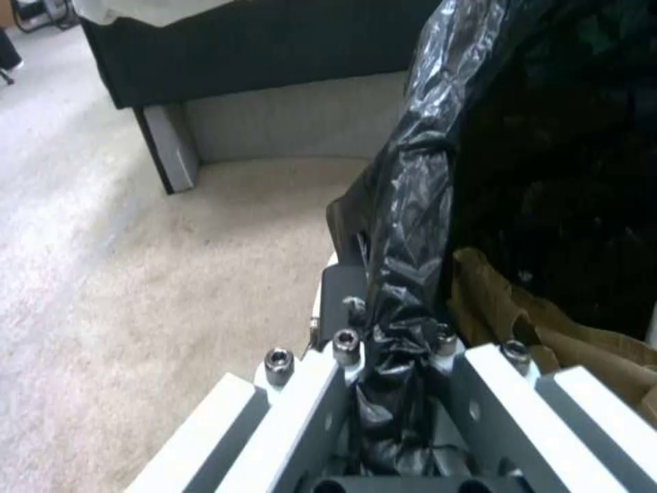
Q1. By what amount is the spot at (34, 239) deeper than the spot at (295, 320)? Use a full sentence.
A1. Measured from the camera, the spot at (34, 239) sits behind the spot at (295, 320) by 0.266 m.

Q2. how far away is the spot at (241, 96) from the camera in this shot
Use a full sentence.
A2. From the look of it, the spot at (241, 96) is 0.804 m from the camera.

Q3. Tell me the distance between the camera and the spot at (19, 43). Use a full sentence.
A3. The spot at (19, 43) has a depth from the camera of 2.487 m.

